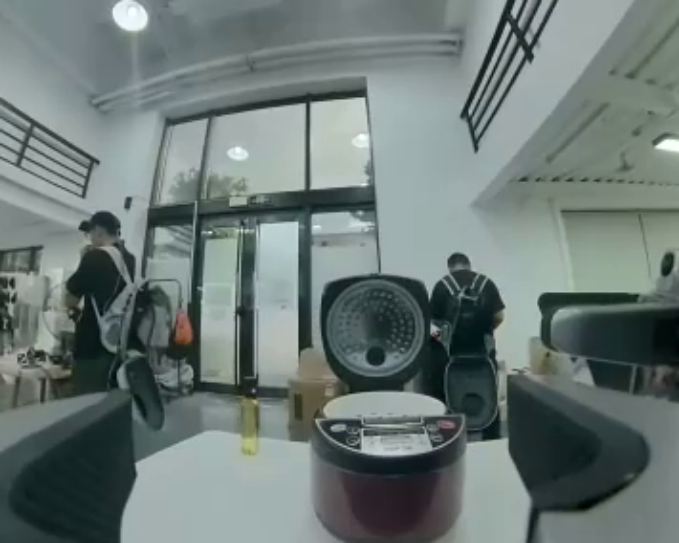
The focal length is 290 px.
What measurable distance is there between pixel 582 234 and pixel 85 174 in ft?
25.318

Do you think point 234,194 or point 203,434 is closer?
point 203,434

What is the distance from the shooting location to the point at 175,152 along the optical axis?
4276 millimetres

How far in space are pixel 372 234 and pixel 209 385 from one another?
3021 mm

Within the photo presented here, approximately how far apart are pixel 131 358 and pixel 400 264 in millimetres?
2834

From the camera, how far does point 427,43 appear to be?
336.0cm

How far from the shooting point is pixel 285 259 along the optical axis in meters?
3.808

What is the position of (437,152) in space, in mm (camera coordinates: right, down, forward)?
(1291, -1545, 3476)

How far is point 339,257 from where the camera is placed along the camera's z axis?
3735 millimetres

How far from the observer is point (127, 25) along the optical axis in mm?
2540

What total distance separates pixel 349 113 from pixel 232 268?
2872 mm

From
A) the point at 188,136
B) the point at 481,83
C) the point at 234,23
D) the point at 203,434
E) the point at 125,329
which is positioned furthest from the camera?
the point at 188,136

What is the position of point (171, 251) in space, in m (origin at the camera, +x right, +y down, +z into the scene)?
(-2.562, -0.269, 3.992)

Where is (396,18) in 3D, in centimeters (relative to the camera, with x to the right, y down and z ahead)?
(91.2, -378.8, 336.1)

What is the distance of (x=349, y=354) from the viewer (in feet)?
2.297

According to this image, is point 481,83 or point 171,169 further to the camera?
point 171,169

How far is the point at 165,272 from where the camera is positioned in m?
3.947

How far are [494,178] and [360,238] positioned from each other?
1763 millimetres

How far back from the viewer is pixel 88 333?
4.093 feet

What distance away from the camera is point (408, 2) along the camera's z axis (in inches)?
122.29

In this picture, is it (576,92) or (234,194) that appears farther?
(234,194)

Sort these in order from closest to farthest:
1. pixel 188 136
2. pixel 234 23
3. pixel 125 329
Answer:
pixel 125 329 → pixel 234 23 → pixel 188 136

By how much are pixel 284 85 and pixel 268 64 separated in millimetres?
407
